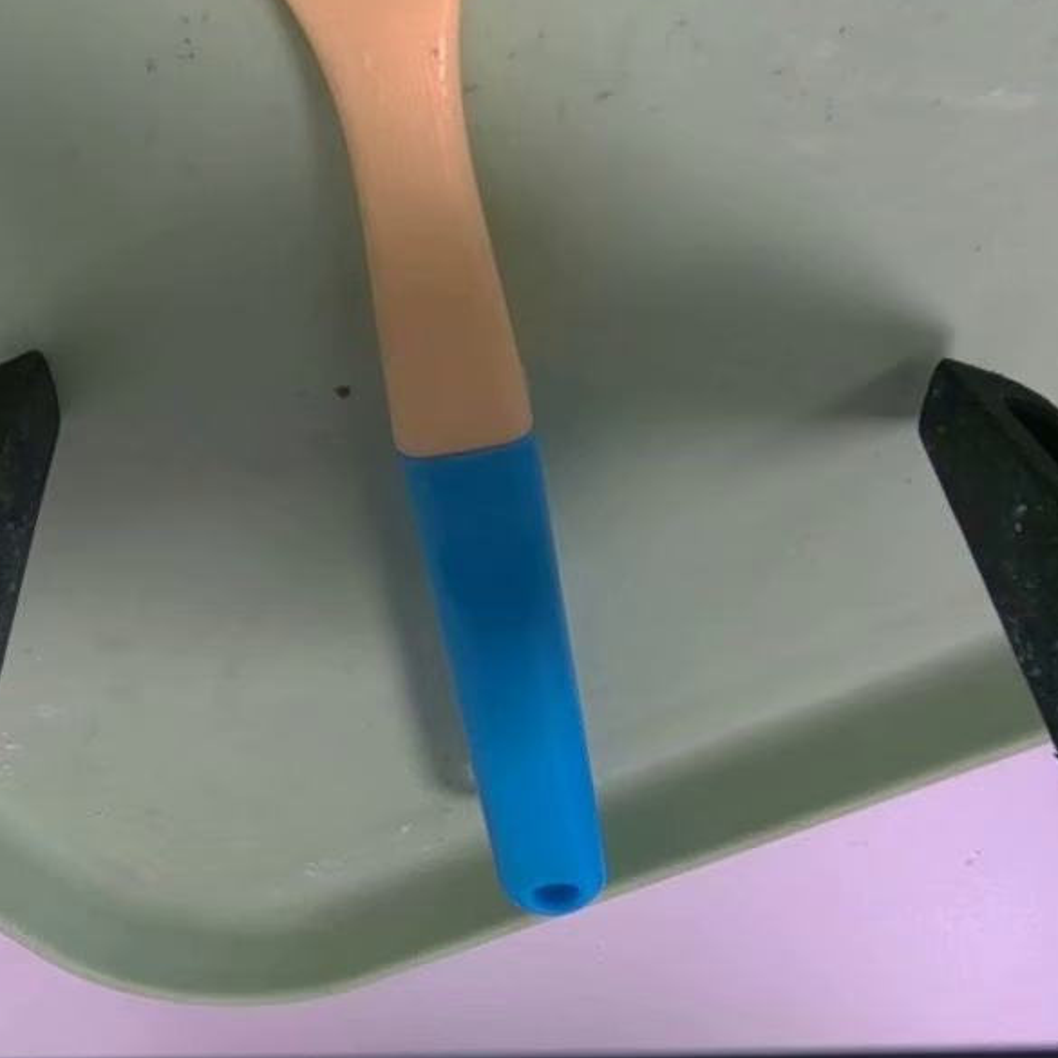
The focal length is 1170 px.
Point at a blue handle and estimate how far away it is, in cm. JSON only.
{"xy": [481, 503], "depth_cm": 11.5}
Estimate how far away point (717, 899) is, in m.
0.189
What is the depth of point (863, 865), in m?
0.184
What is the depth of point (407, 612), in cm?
14.3
